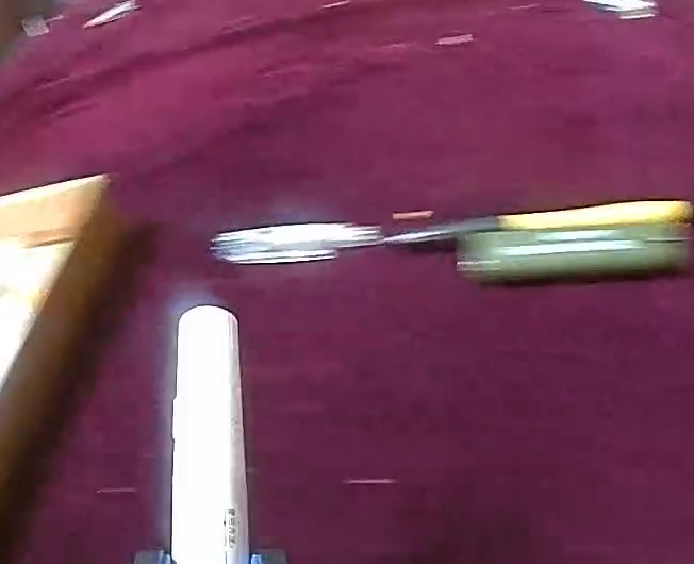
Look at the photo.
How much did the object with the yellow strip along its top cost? The photo can't show what it cost, so I can't tell.
Report the point-to-point distance between the point at pixel (571, 256) and point (622, 132). I need it in cm. Tell me briefly. About 9.5 cm, straight-line.
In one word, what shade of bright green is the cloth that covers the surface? Maroon
In this picture, how far from the camera is the point at pixel (69, 297), in cm? Tell me briefly. 29.3 cm.
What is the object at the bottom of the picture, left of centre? It is a white, tube-shaped object with small dark markings near its lower end.
What's the depth of the white tube at pixel (204, 510) in this frame, in cm? Answer in a sentence. The camera is 10.9 cm from the white tube at pixel (204, 510).
Could you estimate how far the point at pixel (571, 256) is from the camera, in cm? Tell me briefly. Close to 23.6 cm.
